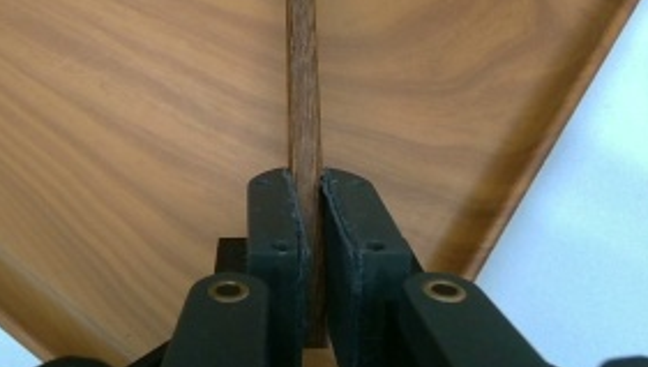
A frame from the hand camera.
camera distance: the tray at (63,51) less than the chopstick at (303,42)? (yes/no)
No
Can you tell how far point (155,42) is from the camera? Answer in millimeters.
Roughly 134 mm
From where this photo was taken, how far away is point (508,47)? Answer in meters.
Roughly 0.142 m
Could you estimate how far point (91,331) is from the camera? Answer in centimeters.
Roughly 11.8 cm
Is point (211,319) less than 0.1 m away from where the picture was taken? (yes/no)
Yes
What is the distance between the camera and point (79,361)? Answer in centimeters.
Roughly 5.8 cm
